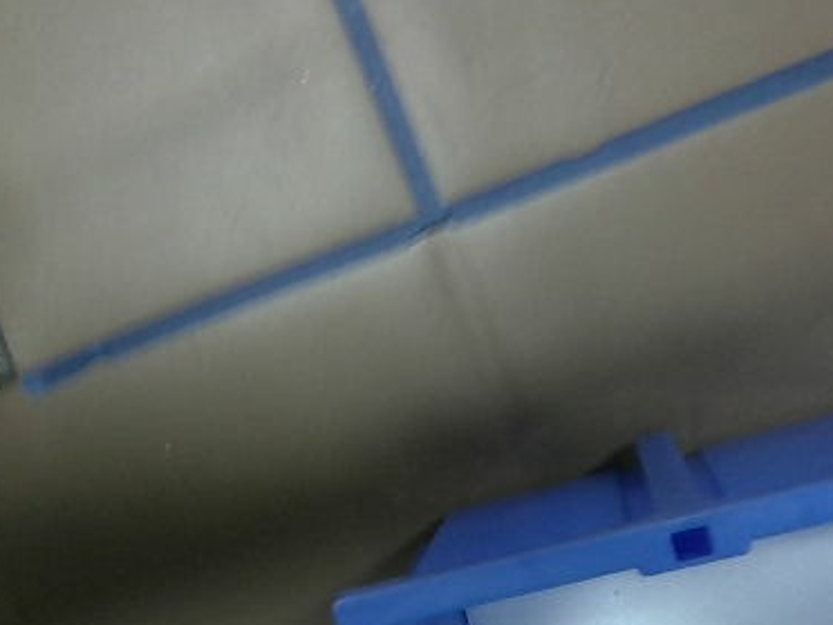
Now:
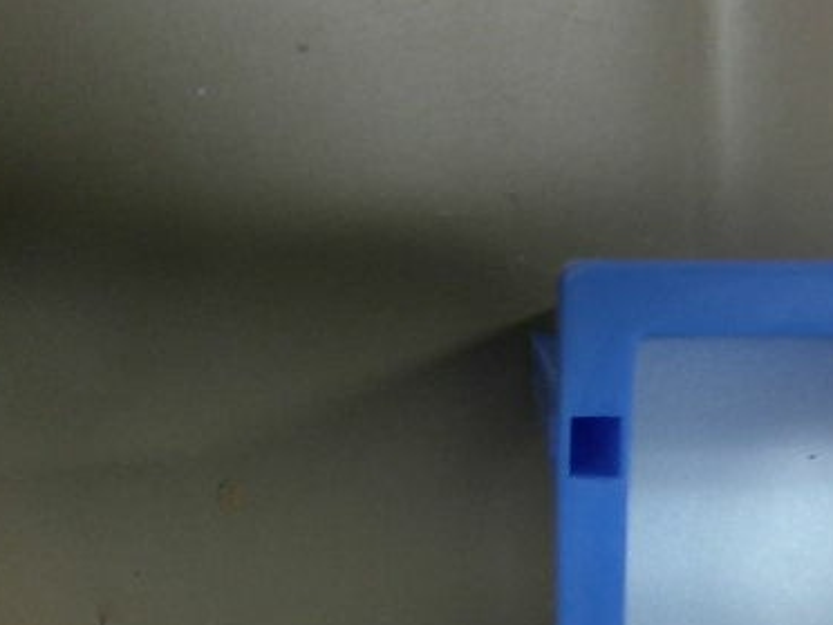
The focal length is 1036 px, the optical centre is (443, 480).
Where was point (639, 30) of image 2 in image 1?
[426, 332]
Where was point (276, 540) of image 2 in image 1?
out of view
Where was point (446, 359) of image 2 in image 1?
[369, 573]
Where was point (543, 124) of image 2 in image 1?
[384, 408]
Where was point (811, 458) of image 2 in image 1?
[624, 583]
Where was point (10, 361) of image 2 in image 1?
out of view
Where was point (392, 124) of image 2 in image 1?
[288, 434]
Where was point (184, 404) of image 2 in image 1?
out of view
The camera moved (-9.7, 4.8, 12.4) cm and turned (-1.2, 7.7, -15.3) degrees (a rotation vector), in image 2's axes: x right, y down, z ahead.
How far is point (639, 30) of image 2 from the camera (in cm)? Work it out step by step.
Same point in image 1: (426, 332)
Lens distortion: small
Corrected for the turn = (426, 332) rotated by (1.2, -7.7, 15.3) degrees = (330, 291)
Disparity in x = 330 − 639 = -309 px
Pixels from centre = 330 − 443 = -113 px
Depth = (focal length × move right − pixels from centre × move ahead) ÷ disparity = (1036 × (-9.7) − (-113) × 12.4) ÷ (-309) = (-10049.2 − (-1401.2)) ÷ (-309) = -8648 ÷ (-309) = 28.0 cm
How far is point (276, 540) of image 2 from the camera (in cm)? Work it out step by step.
Same point in image 1: out of view, so can't triangulate
Depth ≈ 31.4 cm
